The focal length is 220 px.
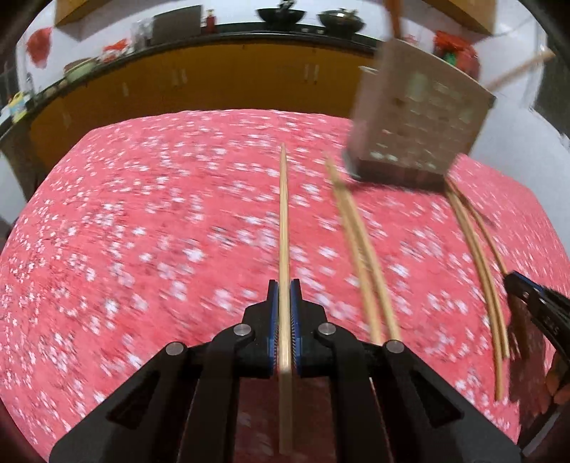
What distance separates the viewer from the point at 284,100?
44.72 inches

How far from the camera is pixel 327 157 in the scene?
0.23 m

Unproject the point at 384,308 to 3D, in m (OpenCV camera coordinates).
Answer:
(0.064, 0.049, 0.124)

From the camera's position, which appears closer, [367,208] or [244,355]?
[244,355]

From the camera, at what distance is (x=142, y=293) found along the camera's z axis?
117mm

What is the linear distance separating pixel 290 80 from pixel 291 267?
4.110ft

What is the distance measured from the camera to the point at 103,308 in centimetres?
10.4

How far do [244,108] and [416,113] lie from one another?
124.6 cm

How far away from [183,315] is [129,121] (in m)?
0.36

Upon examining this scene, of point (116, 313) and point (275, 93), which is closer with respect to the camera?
point (116, 313)

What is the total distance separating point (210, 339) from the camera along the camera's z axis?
0.11 m

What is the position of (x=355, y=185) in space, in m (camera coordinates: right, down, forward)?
(0.069, -0.045, 0.202)

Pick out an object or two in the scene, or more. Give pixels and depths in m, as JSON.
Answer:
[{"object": "beige perforated utensil holder", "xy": [416, 128], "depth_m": 0.158}]

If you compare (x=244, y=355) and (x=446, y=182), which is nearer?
(x=244, y=355)

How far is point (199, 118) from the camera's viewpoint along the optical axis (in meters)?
0.27

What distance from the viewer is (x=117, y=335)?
96 millimetres

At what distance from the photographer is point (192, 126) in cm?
25.8

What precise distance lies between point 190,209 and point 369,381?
16.5cm
